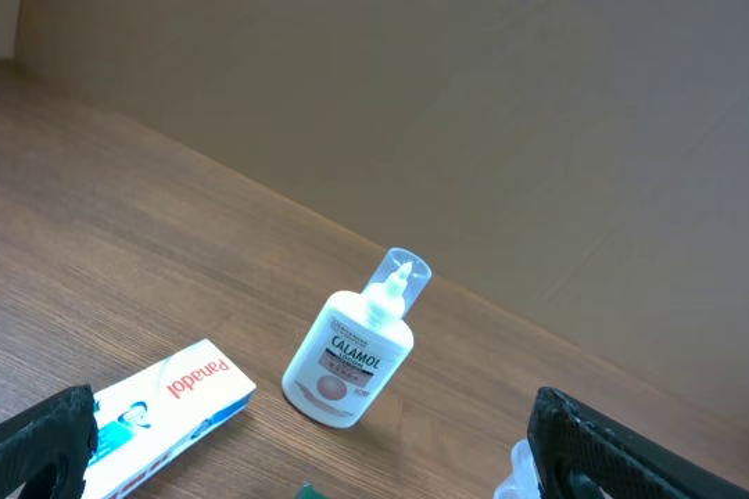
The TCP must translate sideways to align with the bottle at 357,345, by twenty-six millimetres to the right.
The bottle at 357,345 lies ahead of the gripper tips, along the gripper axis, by one hundred fifty-nine millimetres.
